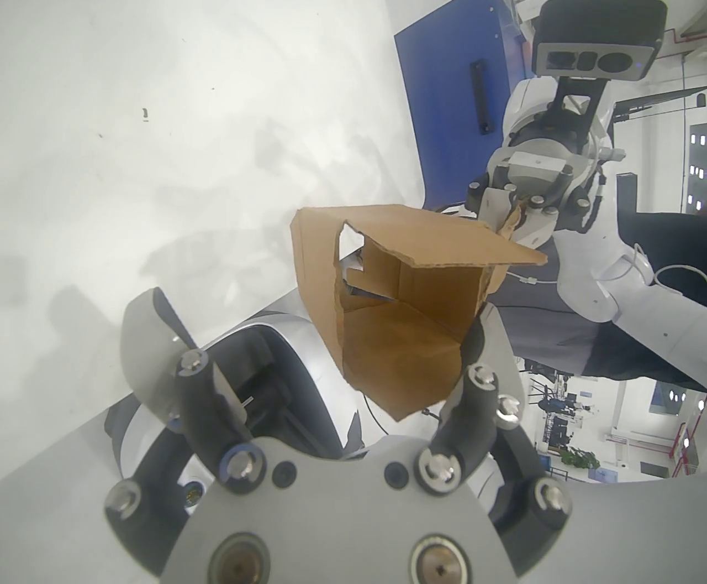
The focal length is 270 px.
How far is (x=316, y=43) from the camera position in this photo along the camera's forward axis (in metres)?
0.363

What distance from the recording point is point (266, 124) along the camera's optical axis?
0.309 m

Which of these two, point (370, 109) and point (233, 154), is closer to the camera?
point (233, 154)

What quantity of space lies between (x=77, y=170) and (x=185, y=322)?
14.7 centimetres

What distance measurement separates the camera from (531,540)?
0.174 ft

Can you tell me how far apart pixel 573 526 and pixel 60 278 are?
0.490 metres

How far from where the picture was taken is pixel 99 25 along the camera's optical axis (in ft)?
0.613

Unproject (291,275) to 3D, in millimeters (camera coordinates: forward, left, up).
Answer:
(341, 66, 22)

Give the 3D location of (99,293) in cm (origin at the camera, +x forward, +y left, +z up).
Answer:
(20.1, 19.4, -0.1)

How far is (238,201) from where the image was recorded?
0.936 feet

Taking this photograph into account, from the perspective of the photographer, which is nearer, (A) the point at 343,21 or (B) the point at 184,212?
(B) the point at 184,212

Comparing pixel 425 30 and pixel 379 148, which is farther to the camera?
pixel 425 30

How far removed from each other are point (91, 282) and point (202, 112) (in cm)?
18.9

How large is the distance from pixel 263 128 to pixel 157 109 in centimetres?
11.2

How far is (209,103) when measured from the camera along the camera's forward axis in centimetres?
26.0

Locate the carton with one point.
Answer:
(398,332)

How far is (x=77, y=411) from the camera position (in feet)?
0.623

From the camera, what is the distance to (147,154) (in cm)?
22.2
